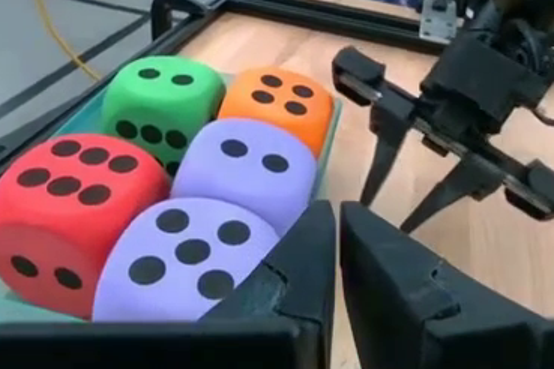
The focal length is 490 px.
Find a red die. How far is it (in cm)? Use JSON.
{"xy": [78, 186], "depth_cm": 25.5}
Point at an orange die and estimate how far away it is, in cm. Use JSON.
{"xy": [275, 96], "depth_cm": 34.7}
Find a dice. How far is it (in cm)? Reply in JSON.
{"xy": [194, 245], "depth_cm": 23.9}
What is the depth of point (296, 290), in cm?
6.6
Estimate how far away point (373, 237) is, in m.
0.085
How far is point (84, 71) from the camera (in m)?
2.135
